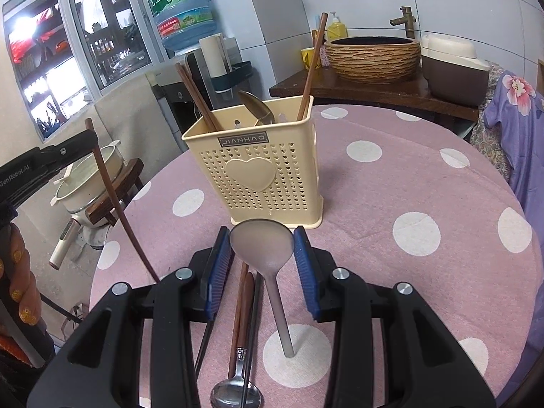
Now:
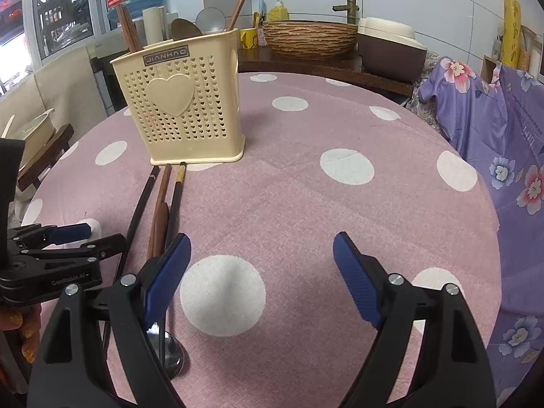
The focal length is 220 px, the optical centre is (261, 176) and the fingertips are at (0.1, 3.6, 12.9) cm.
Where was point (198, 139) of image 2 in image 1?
[280, 209]
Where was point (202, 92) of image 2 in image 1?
[284, 173]
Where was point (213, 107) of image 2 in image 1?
[295, 186]
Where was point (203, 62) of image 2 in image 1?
[283, 148]
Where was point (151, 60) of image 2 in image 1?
[227, 142]
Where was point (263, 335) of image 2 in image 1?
[324, 387]
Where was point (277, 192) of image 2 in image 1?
[352, 266]
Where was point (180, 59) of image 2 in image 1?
[259, 144]
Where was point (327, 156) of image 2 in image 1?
[400, 222]
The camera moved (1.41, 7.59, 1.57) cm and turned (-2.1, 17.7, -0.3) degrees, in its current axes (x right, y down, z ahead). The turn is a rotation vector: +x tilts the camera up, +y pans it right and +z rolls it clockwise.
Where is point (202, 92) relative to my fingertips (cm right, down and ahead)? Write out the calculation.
Same point in image 1: (284, 173)
Lens distortion: too large to triangulate
Depth by eye: about 20.9 cm
Right of the camera: about -6.1 cm
Down from the camera: about -8.7 cm
From the fingertips = (right, down, depth) - fingertips = (-6.1, -8.7, 20.9) - (0.1, 3.6, 12.9) = (-6.2, -12.3, 8.0) cm
Between the fingers? no
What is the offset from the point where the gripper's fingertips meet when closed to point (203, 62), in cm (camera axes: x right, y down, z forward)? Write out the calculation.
Same point in image 1: (283, 148)
Lens distortion: too large to triangulate
Depth by eye: about 18.6 cm
Right of the camera: about -5.6 cm
Down from the camera: about -11.0 cm
From the fingertips = (right, down, depth) - fingertips = (-5.6, -11.0, 18.6) - (0.1, 3.6, 12.9) = (-5.7, -14.6, 5.7) cm
Between the fingers? no
